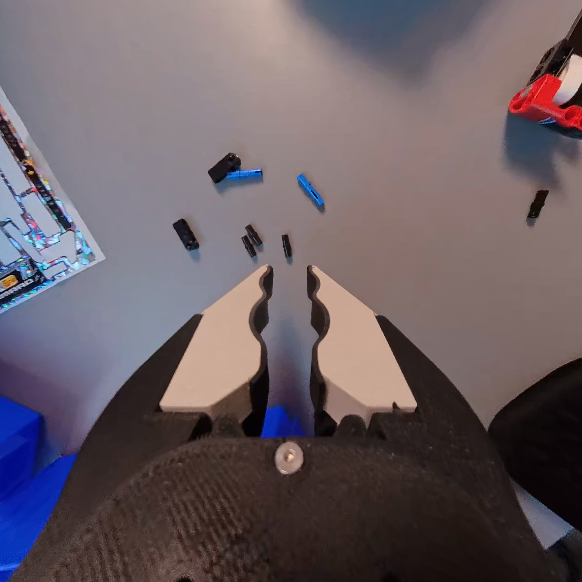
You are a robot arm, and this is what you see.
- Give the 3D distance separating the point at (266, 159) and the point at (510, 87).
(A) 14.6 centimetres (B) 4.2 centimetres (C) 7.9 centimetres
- A
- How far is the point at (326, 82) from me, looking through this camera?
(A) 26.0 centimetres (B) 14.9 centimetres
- B
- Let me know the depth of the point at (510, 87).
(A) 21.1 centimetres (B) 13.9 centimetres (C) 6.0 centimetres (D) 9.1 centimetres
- B
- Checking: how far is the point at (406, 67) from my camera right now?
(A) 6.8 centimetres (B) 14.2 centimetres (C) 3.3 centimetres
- B
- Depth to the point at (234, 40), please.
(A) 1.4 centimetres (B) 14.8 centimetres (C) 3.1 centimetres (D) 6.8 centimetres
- B
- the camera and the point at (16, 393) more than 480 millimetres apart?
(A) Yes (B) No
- B
